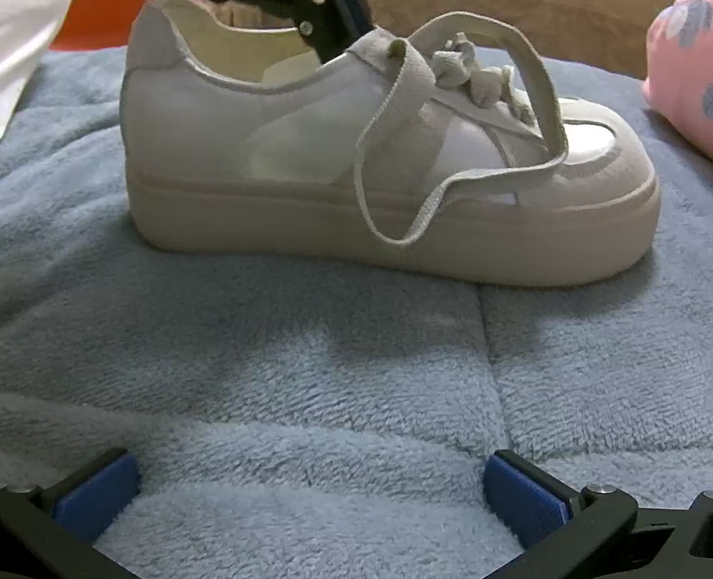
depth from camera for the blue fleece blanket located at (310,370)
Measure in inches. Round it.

7 in

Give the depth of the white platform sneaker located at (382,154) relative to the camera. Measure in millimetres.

180 mm

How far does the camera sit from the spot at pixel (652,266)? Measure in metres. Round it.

0.23 m

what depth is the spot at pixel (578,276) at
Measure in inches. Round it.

8 in

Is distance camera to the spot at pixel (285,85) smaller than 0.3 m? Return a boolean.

true

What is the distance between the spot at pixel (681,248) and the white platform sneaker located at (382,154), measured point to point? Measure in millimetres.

174 mm

